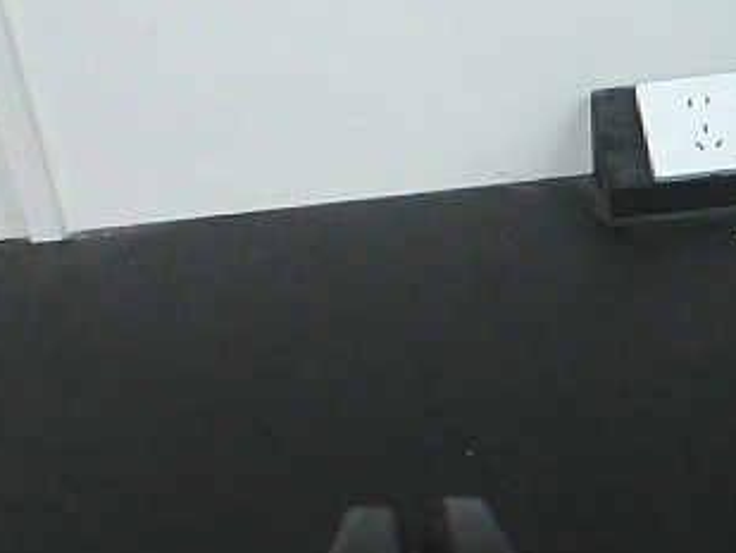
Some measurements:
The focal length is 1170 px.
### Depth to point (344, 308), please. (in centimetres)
~76.7 cm

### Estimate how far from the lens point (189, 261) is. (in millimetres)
~861 mm

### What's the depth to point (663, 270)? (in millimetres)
~757 mm

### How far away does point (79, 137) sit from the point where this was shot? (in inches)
~35.7 in

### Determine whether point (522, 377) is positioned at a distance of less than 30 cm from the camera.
no

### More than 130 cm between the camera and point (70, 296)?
no

